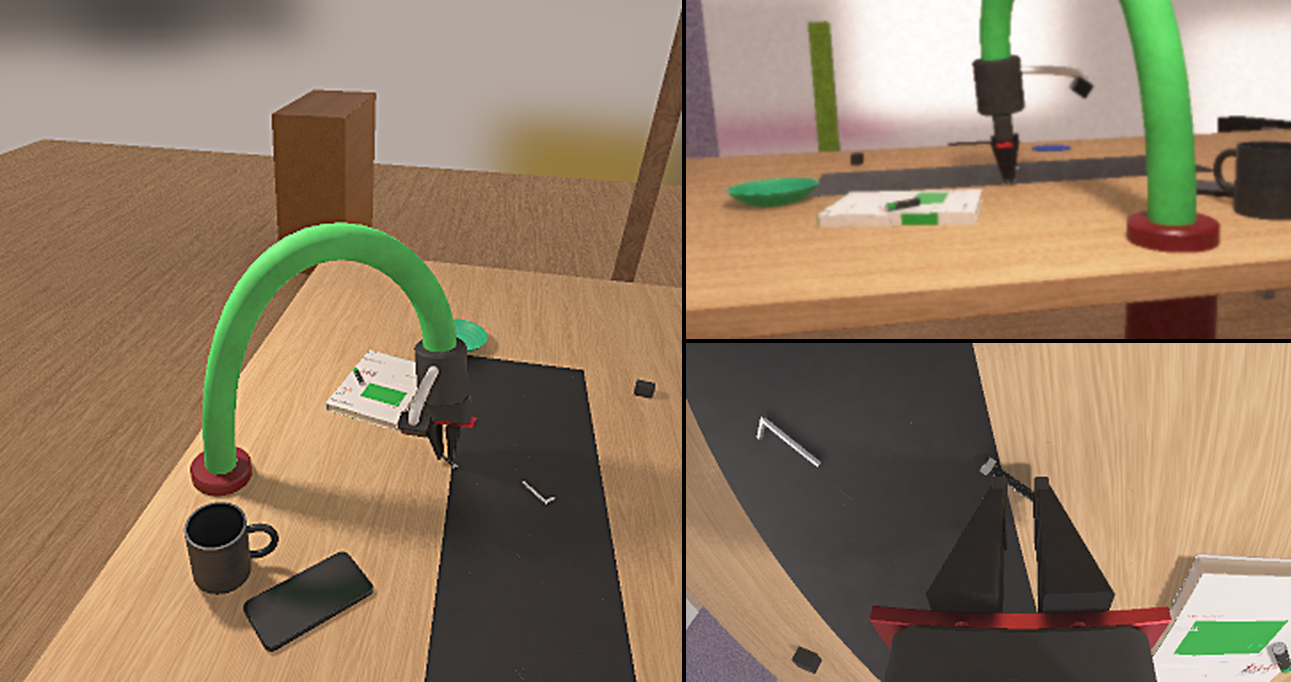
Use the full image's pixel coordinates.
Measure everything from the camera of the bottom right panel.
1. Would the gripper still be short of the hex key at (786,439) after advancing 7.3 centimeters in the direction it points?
No.
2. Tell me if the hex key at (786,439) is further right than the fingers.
No.
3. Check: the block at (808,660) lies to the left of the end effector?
Yes.
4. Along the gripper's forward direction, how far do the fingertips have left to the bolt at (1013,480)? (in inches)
0.3 inches.
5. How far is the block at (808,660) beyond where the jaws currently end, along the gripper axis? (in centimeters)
1.6 centimeters.
